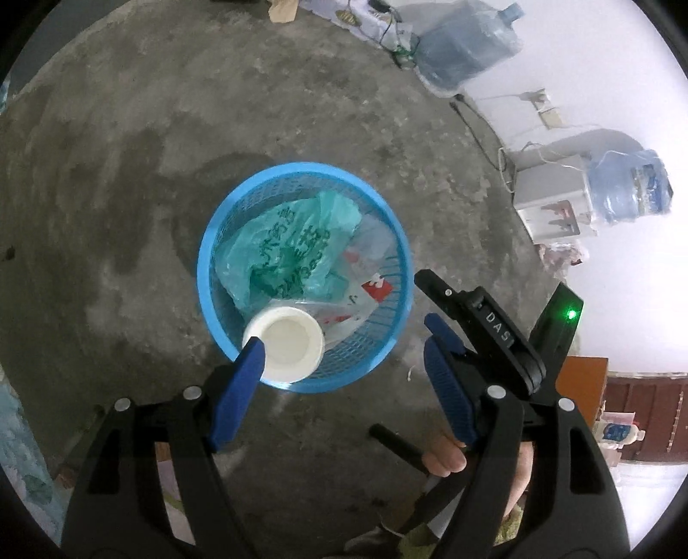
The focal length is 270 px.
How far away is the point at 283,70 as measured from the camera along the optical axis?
1.593ft

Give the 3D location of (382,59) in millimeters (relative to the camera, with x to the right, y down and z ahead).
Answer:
(118, -699, 637)

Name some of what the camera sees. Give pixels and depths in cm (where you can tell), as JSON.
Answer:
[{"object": "white dispenser", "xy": [553, 202], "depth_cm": 77.3}, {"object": "big water jug", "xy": [469, 47]}, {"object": "blue mesh basket", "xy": [205, 275]}, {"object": "green plastic bag", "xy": [284, 254], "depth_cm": 26.8}, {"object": "grey concrete floor", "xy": [129, 181], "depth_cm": 33.9}, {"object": "white paper cup", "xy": [286, 344]}]

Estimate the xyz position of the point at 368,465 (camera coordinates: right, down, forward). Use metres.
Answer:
(0.057, 0.490, 0.548)

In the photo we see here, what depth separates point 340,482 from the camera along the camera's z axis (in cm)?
51.0

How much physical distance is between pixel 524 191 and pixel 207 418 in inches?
47.98

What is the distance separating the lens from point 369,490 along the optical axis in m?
0.548

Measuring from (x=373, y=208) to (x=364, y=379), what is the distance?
39.3 cm

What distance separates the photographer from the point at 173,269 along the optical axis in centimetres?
38.4

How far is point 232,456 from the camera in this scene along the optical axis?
15.85 inches

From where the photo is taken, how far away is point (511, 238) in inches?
34.66

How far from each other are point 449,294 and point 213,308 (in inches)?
8.22

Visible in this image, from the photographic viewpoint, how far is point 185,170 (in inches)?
15.51

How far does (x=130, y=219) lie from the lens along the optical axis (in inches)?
13.52

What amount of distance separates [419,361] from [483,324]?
0.513 meters

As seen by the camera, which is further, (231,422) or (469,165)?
(469,165)

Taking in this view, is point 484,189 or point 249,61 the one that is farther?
point 484,189

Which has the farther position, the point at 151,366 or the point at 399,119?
the point at 399,119
